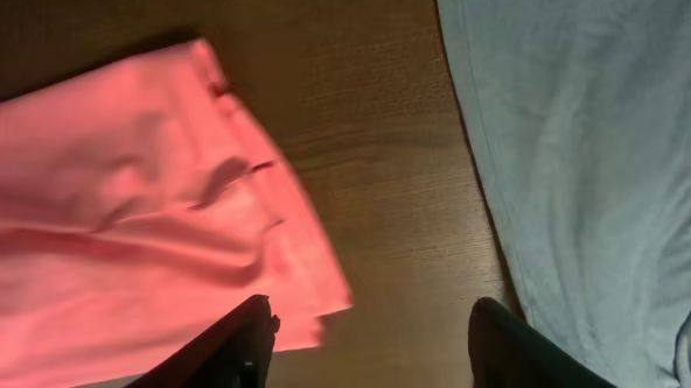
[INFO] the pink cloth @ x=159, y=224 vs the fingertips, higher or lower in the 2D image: Higher.
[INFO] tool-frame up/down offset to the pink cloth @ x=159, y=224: Down: 65 mm.
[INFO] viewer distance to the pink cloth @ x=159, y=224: 257 mm.
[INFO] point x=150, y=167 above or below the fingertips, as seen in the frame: Above.
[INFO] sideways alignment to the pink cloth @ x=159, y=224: Left: 145 mm.
